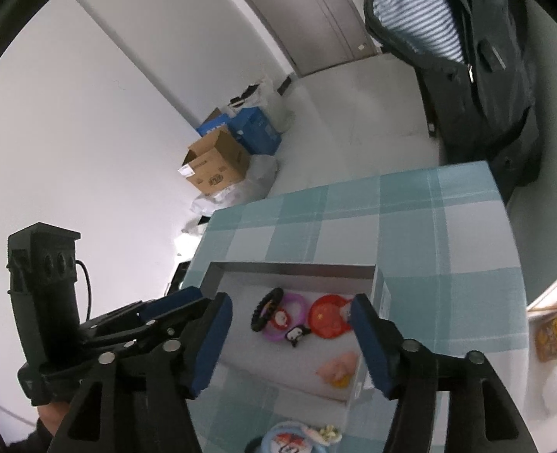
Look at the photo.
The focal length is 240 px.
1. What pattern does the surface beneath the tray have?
A checked pattern
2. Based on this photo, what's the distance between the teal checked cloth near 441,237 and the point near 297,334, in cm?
16.1
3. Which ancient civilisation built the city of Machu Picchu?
The Inca civilisation built Machu Picchu.
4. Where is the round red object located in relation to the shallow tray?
The round red object is inside the shallow tray.
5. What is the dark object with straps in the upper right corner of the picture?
A backpack
